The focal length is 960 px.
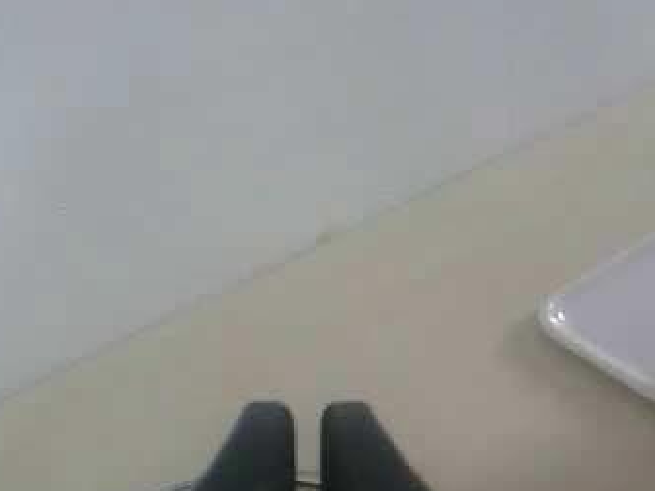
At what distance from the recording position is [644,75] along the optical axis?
0.812 meters

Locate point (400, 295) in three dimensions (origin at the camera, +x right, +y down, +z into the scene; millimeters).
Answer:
(50, 34, 654)

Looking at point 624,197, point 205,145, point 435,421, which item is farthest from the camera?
point 624,197

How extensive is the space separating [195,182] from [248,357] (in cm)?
12.1

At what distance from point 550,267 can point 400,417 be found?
0.169 meters

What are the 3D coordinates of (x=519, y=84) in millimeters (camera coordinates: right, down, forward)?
(148, -124, 743)

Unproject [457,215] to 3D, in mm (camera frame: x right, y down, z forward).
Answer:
(98, -23, 727)

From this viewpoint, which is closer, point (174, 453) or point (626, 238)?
point (174, 453)

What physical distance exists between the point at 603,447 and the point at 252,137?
0.967ft

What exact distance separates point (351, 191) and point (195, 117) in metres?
0.147

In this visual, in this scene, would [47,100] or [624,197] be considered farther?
[624,197]

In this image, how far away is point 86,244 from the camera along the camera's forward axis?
2.009ft

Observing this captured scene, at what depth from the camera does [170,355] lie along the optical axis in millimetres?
637

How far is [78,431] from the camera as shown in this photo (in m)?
0.589

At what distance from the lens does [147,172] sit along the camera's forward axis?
611 mm

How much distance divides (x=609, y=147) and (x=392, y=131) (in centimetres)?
19.3

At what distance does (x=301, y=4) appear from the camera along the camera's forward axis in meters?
0.611

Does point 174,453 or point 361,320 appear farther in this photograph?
point 361,320

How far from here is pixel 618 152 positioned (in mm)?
766

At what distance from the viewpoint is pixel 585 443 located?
516 millimetres

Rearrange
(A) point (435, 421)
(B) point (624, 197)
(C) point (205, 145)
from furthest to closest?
(B) point (624, 197) → (C) point (205, 145) → (A) point (435, 421)

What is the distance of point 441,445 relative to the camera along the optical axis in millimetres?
531

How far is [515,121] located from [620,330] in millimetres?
231
